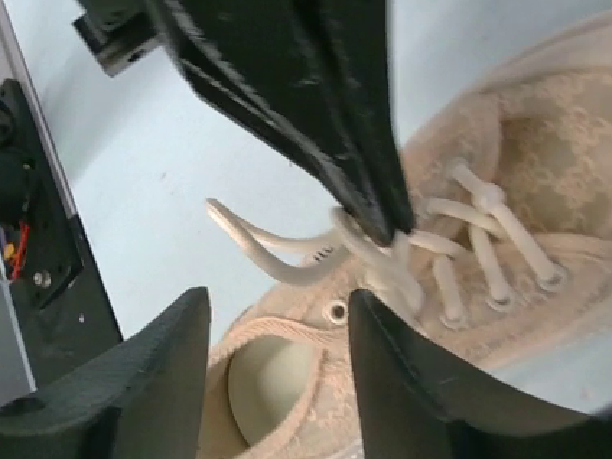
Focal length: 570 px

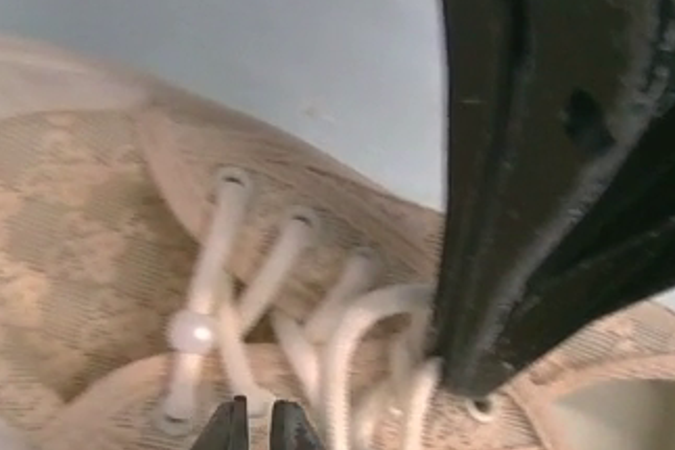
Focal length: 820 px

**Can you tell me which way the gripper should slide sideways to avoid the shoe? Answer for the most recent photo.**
Right.

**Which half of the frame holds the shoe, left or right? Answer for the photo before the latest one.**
Right.

